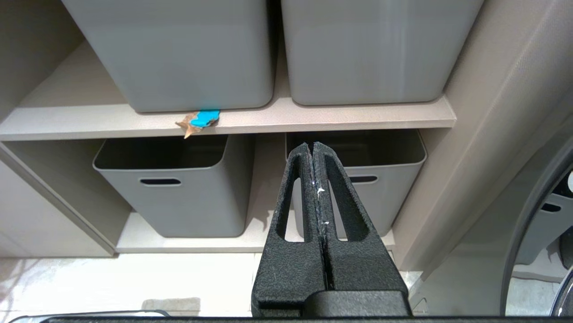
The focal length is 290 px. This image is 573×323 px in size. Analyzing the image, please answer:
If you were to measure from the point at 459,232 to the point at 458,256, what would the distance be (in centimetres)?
9.4

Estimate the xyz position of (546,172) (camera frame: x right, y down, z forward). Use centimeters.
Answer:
(26.3, 1.1, 29.0)

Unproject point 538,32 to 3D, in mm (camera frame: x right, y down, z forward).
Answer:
(248, -128, 284)

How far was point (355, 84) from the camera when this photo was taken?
416 millimetres

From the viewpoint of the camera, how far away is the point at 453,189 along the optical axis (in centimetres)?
47.4

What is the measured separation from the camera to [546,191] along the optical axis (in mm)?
290

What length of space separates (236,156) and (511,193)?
496 mm

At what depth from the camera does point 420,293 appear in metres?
0.591

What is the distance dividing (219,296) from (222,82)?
53.5 centimetres

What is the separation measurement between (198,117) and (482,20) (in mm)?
403

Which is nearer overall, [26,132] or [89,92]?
[26,132]

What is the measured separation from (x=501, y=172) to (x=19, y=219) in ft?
3.016

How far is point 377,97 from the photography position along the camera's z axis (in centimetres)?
43.5

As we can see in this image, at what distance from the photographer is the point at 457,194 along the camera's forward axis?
18.82 inches

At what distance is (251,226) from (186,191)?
0.827ft

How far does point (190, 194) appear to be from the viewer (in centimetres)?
60.1

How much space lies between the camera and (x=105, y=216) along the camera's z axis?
717 millimetres

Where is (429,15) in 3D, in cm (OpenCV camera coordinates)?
(16.8, -17.3, 34.0)

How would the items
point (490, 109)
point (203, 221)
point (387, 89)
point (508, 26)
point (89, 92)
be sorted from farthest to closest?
point (203, 221) → point (89, 92) → point (387, 89) → point (490, 109) → point (508, 26)

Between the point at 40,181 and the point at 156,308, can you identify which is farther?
the point at 156,308

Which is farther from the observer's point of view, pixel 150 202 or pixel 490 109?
pixel 150 202

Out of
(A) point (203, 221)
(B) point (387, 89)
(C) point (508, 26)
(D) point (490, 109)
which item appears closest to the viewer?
(C) point (508, 26)

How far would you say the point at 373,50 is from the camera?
0.375 m
